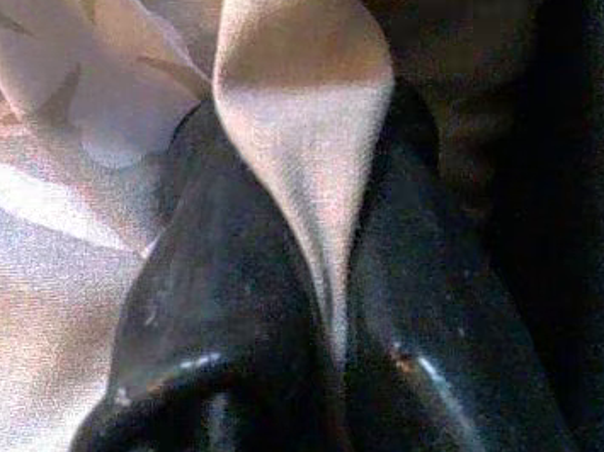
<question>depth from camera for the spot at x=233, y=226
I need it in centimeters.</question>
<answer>Around 6.2 centimetres.</answer>
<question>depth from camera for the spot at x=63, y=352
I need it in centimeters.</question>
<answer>Around 8.5 centimetres.</answer>
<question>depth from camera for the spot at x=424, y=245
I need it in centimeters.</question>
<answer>Around 6.1 centimetres.</answer>
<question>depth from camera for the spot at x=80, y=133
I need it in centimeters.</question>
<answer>Around 8.9 centimetres.</answer>
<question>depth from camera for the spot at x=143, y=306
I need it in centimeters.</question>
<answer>Around 5.9 centimetres.</answer>
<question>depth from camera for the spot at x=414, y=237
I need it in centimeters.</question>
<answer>Around 6.1 centimetres.</answer>
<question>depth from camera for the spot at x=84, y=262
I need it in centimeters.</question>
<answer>Approximately 8.8 centimetres.</answer>
